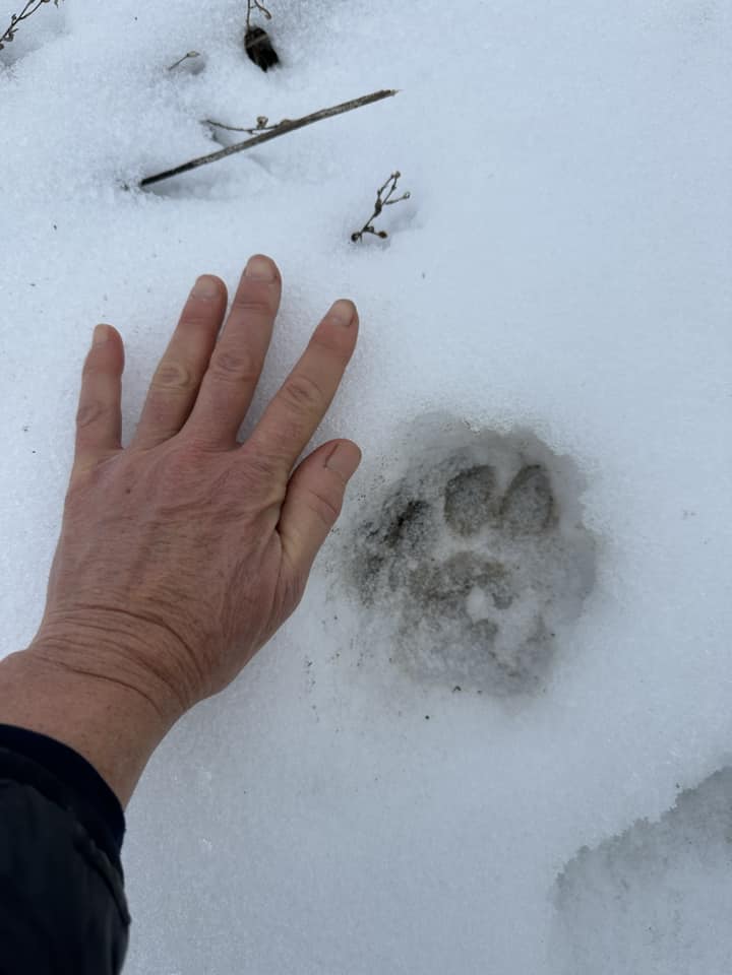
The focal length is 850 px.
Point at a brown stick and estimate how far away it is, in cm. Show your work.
Position in the image: (269, 135)
Endpoints: (139, 184), (395, 90)
Size in the image = √((395 - 139)² + (184 - 90)²) = 273 px
Physical size ≈ 12.0 cm
Distance = focal length · physical size / size in the image = 850 · 12.0 / 273 = 37.4 cm
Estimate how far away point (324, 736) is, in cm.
36.5
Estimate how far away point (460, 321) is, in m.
0.366
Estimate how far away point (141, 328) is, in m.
0.371
